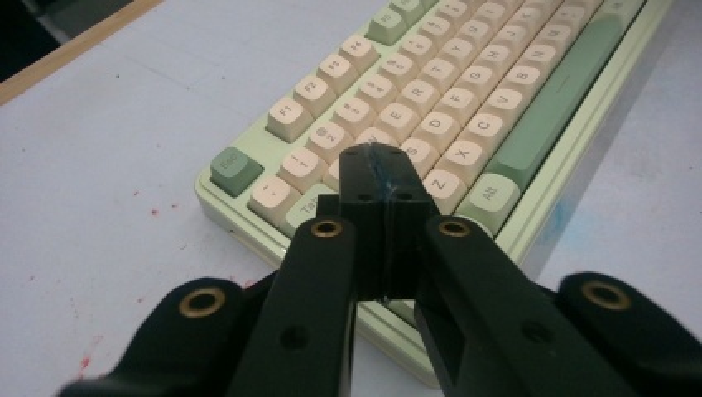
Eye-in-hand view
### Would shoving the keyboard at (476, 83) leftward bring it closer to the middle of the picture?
Yes

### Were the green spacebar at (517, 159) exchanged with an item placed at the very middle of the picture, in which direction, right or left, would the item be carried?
Right

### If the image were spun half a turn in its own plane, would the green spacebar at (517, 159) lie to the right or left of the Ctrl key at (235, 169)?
Left

